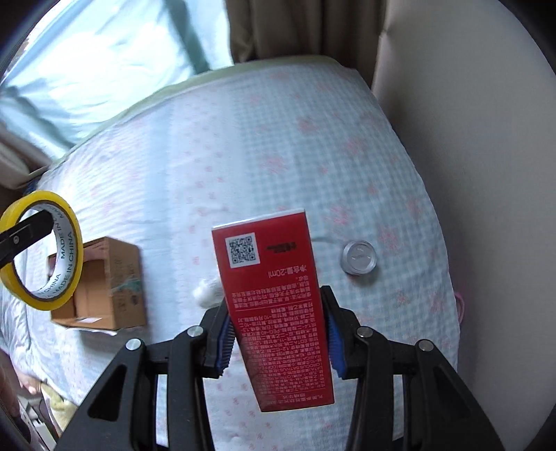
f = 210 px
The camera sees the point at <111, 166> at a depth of 42.3 cm.
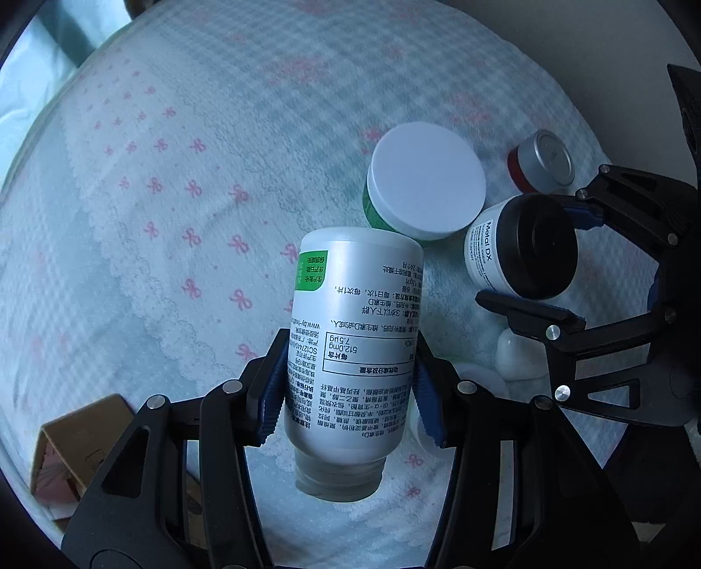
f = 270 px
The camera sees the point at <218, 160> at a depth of 19.7 cm.
